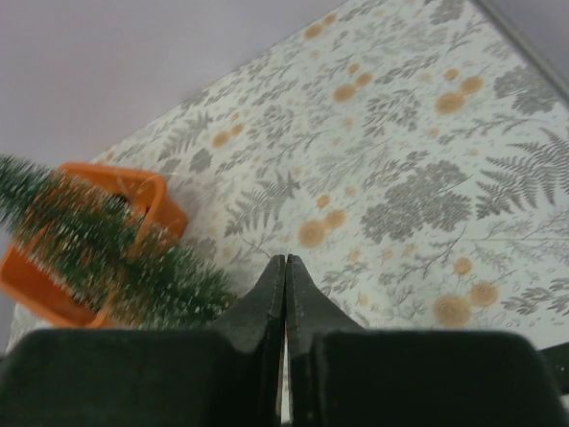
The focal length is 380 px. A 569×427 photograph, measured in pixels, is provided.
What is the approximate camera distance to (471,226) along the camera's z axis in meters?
0.46

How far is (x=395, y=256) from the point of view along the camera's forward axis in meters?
0.49

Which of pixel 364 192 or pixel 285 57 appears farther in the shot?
pixel 285 57

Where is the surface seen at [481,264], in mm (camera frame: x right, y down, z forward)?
(233, 60, 439)

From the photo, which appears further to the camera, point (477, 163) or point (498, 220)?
point (477, 163)

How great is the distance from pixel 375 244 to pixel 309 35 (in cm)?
48.7

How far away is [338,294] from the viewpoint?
0.51m

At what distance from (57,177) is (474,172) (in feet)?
1.60

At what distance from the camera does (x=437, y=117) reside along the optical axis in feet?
1.81

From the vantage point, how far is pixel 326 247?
54.6 cm

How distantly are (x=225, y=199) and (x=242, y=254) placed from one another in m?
0.12

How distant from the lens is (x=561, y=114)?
0.47m

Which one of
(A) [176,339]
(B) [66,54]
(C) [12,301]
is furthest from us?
(C) [12,301]

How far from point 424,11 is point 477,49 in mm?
141

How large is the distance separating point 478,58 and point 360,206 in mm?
289

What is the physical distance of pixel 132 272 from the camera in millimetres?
404

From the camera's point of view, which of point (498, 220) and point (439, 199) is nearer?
point (498, 220)

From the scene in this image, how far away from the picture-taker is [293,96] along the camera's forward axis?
71.6 cm

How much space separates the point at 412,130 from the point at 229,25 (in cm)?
44.0

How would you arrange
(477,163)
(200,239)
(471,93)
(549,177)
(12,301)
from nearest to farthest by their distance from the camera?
(549,177)
(477,163)
(471,93)
(200,239)
(12,301)

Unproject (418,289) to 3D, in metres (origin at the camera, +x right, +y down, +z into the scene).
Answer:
(0.166, 0.094, 0.461)

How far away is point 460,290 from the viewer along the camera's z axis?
438 mm

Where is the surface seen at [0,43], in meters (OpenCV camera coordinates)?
(-0.526, -0.315, 0.697)
